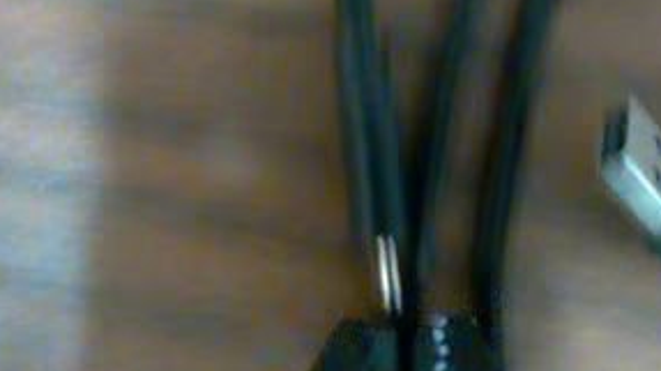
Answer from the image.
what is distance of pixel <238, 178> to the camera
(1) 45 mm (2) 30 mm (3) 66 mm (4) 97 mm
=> (4) 97 mm
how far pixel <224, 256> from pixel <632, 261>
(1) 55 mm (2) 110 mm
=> (1) 55 mm
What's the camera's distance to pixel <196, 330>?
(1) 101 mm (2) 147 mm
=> (1) 101 mm
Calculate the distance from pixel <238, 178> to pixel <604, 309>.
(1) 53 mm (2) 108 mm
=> (1) 53 mm
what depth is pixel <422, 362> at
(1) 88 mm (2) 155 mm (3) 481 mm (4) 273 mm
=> (1) 88 mm
